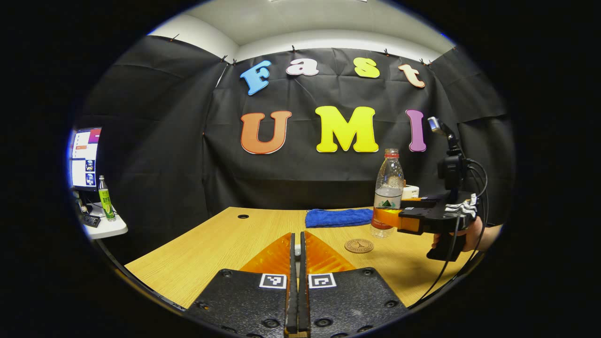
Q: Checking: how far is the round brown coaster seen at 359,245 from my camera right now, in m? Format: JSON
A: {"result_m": 0.341}
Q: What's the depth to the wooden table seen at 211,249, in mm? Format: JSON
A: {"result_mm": 288}
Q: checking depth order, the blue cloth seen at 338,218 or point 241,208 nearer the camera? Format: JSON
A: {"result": "blue cloth seen at 338,218"}
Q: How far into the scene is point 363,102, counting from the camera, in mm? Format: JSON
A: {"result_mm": 671}
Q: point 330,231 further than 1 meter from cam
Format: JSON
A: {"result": false}
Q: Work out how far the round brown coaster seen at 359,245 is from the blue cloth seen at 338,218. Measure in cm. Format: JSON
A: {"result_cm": 19.0}
